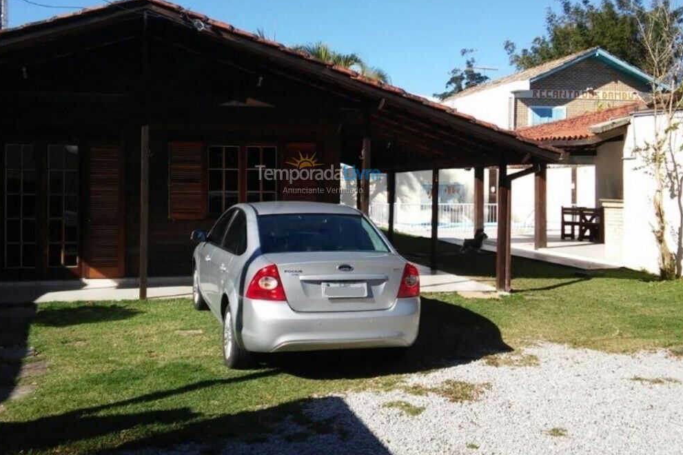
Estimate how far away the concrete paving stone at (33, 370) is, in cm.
686.3
